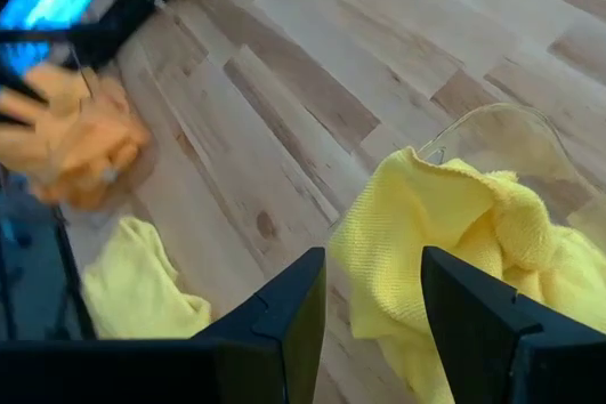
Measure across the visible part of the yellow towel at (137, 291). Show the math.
Physical size ≈ 9.6 cm
Edges: (94, 322), (171, 267)
Size in the image = √((171 − 94)² + (322 − 267)²) = 95 px
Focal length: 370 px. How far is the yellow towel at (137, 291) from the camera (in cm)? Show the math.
Depth = focal length × physical size ÷ size in the image = 370 × 9.6 ÷ 95 = 37.4 cm
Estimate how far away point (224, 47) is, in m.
0.485
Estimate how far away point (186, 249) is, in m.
0.413
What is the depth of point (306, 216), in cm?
36.0
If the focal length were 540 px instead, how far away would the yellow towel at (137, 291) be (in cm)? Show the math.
Depth = focal length × physical size ÷ size in the image = 540 × 9.6 ÷ 95 = 54.6 cm
